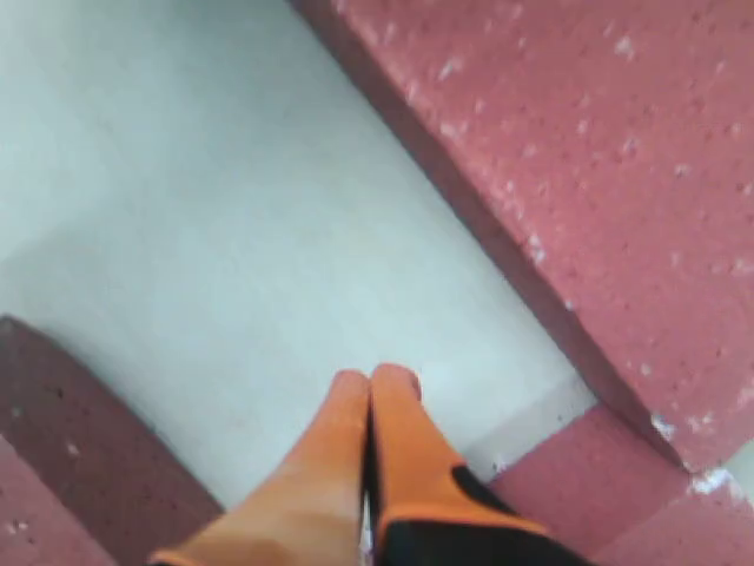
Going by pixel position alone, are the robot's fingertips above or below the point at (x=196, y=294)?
below
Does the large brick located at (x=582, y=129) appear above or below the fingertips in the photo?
above
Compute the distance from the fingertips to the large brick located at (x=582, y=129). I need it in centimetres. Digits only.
7.2
